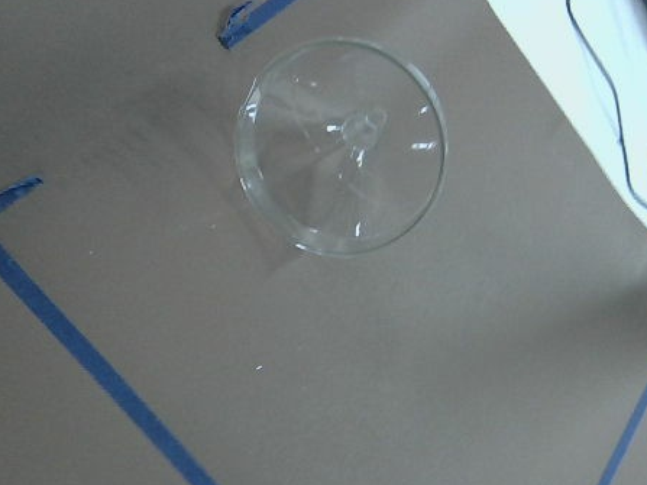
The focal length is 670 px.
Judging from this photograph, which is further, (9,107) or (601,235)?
(601,235)

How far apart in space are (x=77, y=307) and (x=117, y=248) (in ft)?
0.118

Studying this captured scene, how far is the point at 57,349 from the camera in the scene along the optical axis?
0.306 meters

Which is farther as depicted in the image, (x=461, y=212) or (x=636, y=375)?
(x=636, y=375)

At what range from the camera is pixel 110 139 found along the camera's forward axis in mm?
345

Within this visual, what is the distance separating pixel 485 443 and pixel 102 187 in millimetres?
281

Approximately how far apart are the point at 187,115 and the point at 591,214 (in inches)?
13.16

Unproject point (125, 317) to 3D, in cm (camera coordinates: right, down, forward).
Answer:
(-9.7, 3.7, 32.7)

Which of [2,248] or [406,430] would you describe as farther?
[406,430]

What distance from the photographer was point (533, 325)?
0.477 meters

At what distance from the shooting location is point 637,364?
1.733 ft

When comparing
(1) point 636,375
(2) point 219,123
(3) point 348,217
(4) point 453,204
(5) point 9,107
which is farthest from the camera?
(1) point 636,375

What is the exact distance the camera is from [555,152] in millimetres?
532

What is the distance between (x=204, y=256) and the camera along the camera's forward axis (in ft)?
1.171

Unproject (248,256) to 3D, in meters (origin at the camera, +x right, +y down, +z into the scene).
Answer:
(-0.042, 0.008, 0.371)

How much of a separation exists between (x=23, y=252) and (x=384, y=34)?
0.280 m

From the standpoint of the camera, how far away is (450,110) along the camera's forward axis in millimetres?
482

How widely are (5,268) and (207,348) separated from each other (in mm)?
105

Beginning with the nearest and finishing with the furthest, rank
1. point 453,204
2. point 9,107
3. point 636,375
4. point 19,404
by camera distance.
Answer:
point 19,404 → point 9,107 → point 453,204 → point 636,375

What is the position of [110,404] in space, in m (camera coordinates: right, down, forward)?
(-0.101, 0.077, 0.313)

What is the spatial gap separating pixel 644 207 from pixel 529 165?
1.064 ft

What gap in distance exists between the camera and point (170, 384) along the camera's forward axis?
0.331m

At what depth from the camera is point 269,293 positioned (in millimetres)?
372
